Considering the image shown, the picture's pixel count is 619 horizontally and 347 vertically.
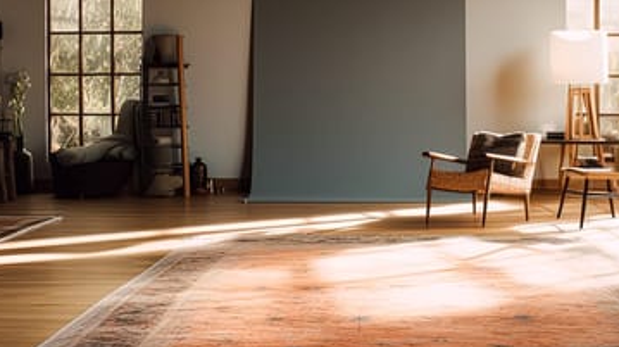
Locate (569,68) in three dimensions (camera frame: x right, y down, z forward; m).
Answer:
(2.34, -0.95, 7.39)

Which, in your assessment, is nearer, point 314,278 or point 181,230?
point 314,278

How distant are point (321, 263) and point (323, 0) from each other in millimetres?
4152

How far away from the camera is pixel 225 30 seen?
8.50m

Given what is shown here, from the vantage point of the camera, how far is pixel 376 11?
827 centimetres

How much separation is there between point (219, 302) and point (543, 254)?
2125 mm

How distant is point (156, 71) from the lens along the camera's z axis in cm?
836

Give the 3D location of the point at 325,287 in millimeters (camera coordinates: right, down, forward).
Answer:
(79, 558, 4188)

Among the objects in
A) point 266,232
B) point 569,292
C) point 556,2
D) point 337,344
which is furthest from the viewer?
point 556,2

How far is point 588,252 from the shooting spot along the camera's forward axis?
5058 mm

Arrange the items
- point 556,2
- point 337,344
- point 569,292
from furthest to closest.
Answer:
point 556,2
point 569,292
point 337,344

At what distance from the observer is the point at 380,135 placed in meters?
8.28

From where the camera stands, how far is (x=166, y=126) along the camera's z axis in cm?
835

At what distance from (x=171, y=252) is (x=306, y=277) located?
1151mm

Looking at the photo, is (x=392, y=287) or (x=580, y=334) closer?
(x=580, y=334)

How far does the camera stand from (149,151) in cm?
828

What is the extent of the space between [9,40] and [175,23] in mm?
1690

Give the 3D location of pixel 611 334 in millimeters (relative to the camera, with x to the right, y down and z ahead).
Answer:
(1177, 628, 3232)

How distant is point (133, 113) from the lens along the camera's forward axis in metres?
8.39

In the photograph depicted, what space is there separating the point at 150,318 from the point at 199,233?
2.42 metres

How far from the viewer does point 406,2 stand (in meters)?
8.24

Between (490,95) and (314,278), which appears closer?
(314,278)

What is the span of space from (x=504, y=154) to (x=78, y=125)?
4533 mm
